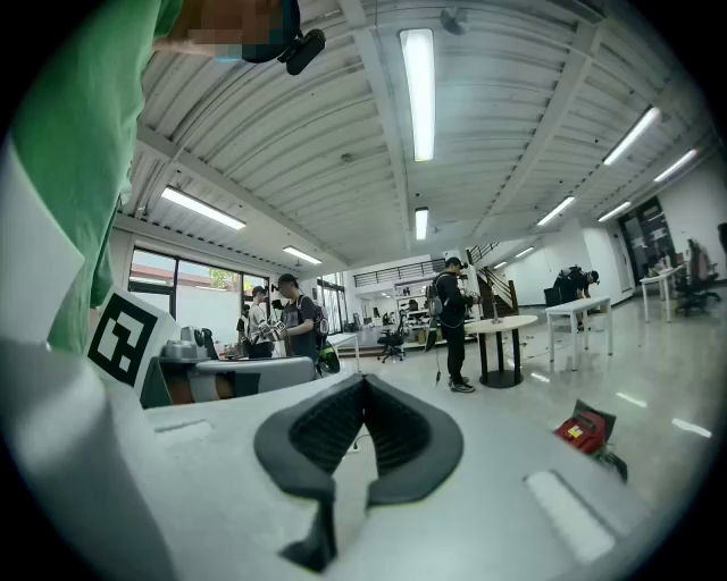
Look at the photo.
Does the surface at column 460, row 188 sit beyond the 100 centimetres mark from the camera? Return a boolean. True
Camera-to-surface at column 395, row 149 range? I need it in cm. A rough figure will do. Roughly 143 centimetres.
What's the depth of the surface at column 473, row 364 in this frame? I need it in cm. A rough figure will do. Roughly 244 centimetres.
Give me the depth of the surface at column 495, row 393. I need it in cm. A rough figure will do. Roughly 146 centimetres.
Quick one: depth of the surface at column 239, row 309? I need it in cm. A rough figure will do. Roughly 364 centimetres.
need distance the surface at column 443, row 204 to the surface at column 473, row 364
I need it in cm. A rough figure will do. Roughly 289 centimetres.
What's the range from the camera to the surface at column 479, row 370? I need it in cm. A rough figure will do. Roughly 216 centimetres.
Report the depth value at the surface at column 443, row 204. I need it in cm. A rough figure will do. Roughly 283 centimetres.
